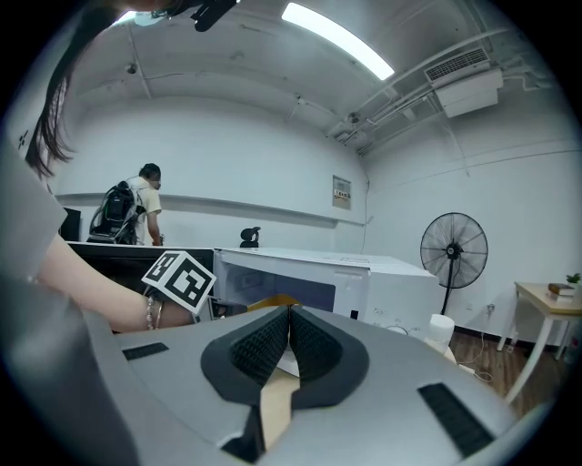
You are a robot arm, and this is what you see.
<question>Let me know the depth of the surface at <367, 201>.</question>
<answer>8.5 ft or so.</answer>
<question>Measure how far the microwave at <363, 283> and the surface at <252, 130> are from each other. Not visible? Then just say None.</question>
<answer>My estimate is 7.2 ft.</answer>
